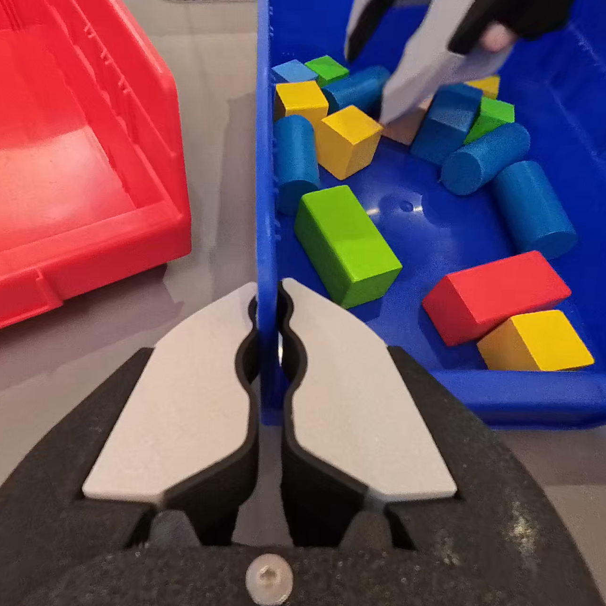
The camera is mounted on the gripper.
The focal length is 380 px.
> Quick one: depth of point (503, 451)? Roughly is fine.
0.07m.
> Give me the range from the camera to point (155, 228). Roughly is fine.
0.16m.
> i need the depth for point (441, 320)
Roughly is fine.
0.21m.
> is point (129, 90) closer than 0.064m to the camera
No.
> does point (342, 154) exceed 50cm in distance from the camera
No.
